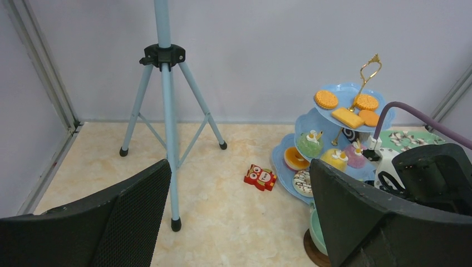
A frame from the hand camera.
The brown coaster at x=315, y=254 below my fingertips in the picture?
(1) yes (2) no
(1) yes
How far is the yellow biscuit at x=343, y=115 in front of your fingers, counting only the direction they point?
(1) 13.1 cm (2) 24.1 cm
(2) 24.1 cm
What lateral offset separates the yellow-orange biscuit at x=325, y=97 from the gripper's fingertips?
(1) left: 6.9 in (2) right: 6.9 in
(2) right: 6.9 in
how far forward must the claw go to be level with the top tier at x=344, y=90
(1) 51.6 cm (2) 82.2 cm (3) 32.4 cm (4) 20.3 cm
(3) 32.4 cm
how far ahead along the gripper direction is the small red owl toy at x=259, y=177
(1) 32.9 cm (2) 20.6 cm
(2) 20.6 cm
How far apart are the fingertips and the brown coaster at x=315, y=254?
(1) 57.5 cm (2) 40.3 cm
(2) 40.3 cm
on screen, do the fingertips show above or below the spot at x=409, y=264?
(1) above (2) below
(1) above
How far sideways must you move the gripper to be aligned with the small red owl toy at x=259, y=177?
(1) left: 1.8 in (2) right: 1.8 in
(2) right: 1.8 in
